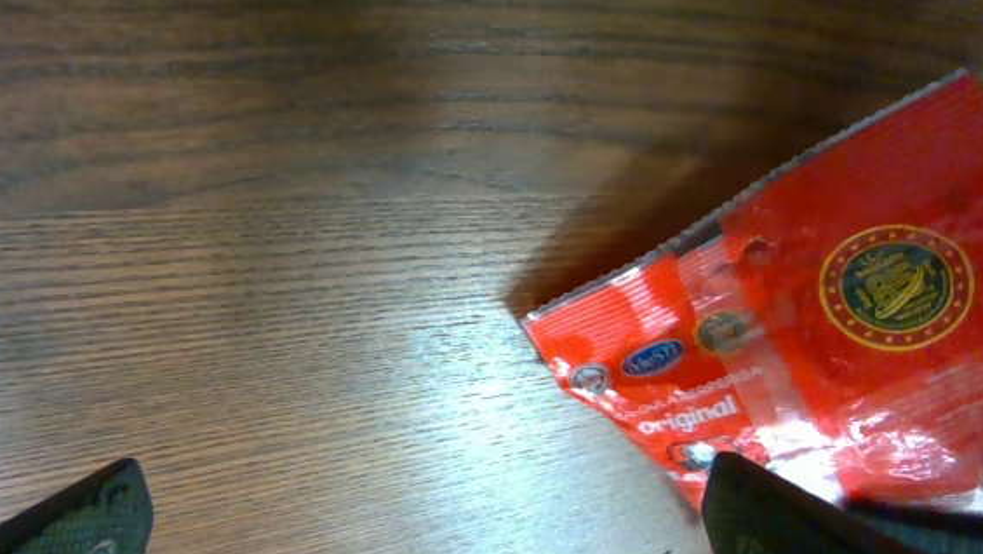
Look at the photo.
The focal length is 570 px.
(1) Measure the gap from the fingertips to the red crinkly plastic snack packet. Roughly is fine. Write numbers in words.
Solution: nine centimetres
